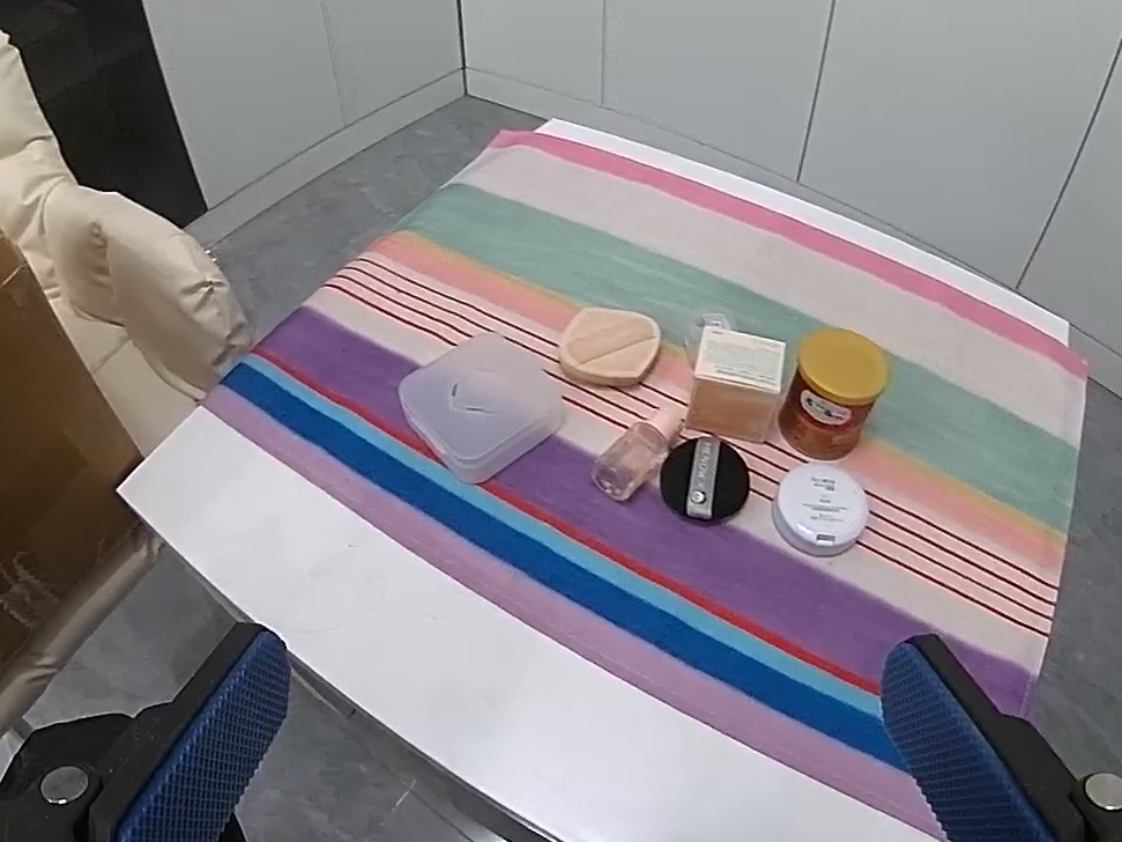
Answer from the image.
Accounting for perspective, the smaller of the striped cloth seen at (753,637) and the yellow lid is the yellow lid.
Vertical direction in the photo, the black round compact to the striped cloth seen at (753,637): down.
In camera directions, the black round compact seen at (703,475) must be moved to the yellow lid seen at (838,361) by 0.082 meters right, 0.067 meters up and 0.006 meters back.
